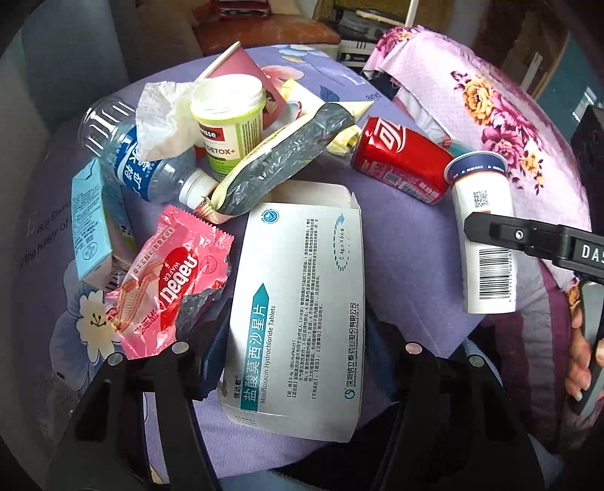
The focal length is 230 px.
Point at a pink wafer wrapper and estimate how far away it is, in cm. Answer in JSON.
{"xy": [170, 280], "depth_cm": 13.7}
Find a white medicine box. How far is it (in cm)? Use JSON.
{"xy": [302, 298], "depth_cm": 10.0}
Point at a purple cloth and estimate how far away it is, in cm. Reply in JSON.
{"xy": [396, 227], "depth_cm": 19.6}
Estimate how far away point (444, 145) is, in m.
0.366
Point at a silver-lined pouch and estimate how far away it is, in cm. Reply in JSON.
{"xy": [279, 162], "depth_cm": 11.2}
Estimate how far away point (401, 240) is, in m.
0.191
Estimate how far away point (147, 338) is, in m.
0.118
